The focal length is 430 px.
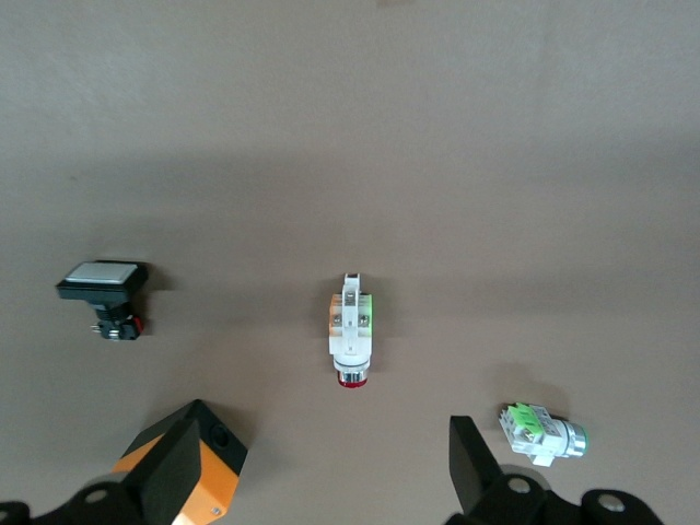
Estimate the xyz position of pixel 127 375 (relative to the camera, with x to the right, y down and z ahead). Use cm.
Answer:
(-19.1, 9.2, 35.5)

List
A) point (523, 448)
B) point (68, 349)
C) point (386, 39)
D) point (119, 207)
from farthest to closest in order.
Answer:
point (68, 349), point (523, 448), point (119, 207), point (386, 39)

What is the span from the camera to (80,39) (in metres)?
0.266

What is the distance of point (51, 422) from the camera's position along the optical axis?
1.234ft

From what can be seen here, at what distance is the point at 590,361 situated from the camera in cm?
33.5

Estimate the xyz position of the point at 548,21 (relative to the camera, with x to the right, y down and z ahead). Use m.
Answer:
(0.118, -0.148, 0.253)

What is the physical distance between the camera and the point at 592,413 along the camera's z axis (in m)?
0.353

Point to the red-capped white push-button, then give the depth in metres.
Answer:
(351, 333), 0.294 metres

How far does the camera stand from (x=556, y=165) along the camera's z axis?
28.3 cm

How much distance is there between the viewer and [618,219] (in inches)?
11.59

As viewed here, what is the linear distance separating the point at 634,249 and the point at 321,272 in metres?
0.227

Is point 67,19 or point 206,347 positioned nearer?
point 67,19

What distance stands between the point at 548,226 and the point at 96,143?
0.319 metres

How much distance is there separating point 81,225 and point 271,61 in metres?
0.184

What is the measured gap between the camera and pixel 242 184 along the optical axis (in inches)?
11.61

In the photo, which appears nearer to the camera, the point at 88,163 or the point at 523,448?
the point at 88,163

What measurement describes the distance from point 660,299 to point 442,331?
0.536ft

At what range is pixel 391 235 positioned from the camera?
30.5cm
